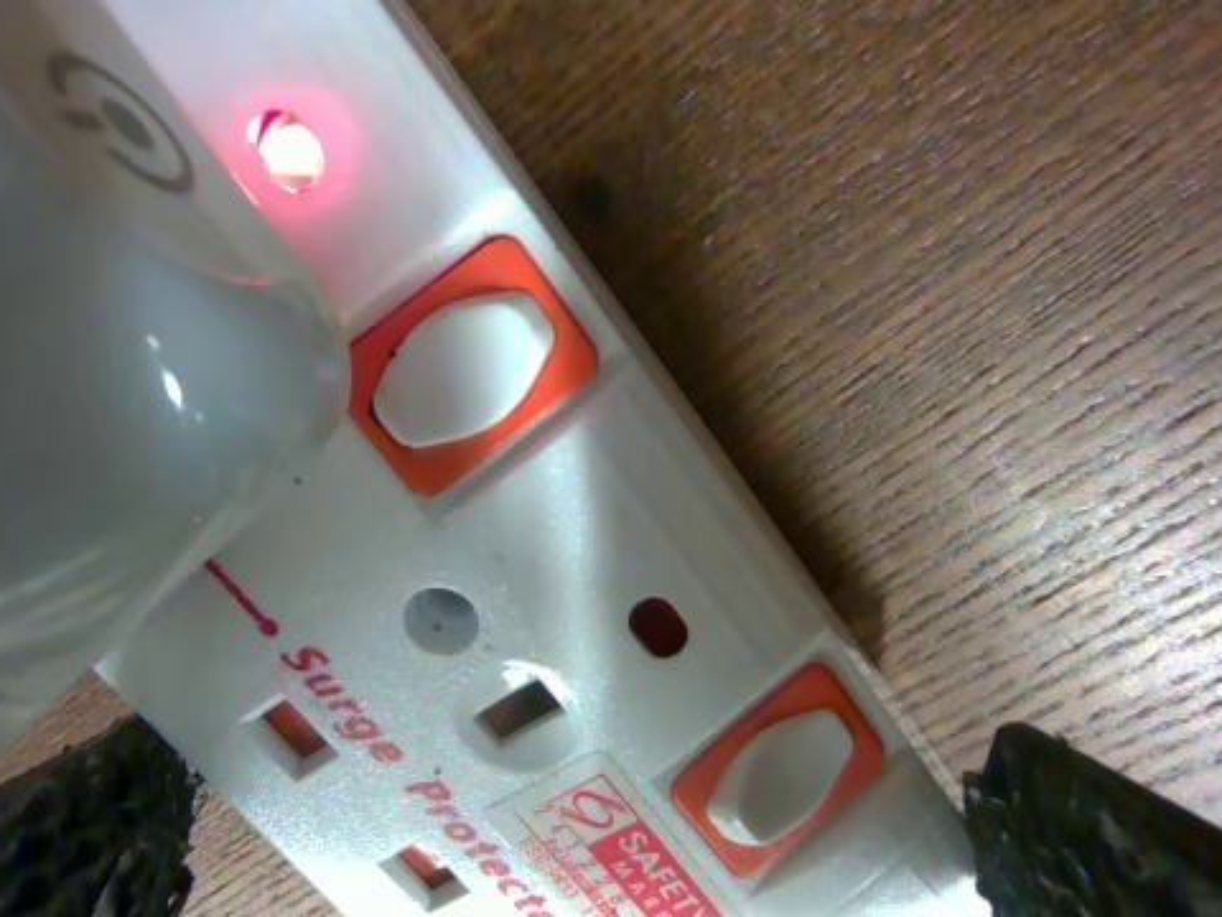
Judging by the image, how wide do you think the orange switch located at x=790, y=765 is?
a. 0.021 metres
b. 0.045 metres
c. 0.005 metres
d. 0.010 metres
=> a. 0.021 metres
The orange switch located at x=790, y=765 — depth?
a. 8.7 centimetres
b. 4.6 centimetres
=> a. 8.7 centimetres
